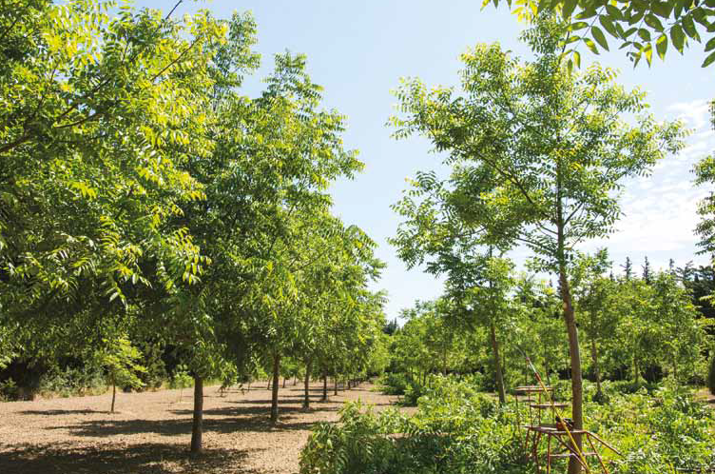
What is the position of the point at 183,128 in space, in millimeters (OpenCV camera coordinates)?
(-2763, -1730, 7545)

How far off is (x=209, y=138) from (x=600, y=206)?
7.39 metres

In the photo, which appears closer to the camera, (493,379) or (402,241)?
(402,241)

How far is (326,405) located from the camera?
2609 cm

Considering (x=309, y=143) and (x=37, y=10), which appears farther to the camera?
(x=309, y=143)

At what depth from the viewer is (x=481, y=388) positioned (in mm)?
32312

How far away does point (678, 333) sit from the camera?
64.7 ft

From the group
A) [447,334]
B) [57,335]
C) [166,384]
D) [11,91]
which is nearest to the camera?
[11,91]

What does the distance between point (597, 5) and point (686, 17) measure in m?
0.47

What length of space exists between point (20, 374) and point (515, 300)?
28314 millimetres

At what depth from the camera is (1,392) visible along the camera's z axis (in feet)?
82.8

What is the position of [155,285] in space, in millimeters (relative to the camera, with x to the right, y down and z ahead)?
(-3380, 806, 7877)

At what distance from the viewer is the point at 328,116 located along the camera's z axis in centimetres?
1080

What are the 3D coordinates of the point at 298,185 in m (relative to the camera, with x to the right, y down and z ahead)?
(-1.22, -1.06, 9.72)

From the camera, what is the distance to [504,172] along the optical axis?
8.94 meters

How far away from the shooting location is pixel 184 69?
20.2ft

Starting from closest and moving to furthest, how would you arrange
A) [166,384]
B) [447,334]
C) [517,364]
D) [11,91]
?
[11,91] < [447,334] < [517,364] < [166,384]

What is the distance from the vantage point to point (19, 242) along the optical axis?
14.5 feet

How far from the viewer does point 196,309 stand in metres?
6.82

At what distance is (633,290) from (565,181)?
68.5ft

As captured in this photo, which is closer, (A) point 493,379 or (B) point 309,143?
(B) point 309,143

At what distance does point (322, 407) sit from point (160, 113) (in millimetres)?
22276

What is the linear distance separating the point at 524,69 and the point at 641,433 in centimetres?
833
